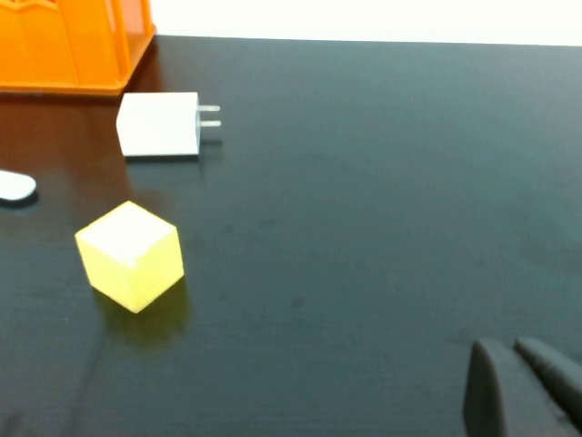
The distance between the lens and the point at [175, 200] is 354mm.
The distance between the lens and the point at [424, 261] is 319mm.
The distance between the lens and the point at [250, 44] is 538mm.
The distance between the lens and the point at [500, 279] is 311mm.
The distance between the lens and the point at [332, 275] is 308mm.
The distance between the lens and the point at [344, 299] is 295mm.
